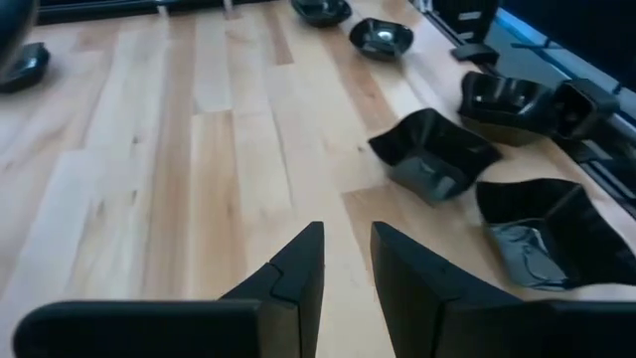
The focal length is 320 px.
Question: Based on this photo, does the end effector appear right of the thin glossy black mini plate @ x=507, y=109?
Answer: no

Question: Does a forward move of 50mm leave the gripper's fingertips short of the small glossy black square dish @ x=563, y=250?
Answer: yes

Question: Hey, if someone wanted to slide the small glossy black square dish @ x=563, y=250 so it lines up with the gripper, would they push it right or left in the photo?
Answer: left

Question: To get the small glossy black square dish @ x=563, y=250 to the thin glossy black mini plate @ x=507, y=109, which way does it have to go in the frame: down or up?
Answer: up

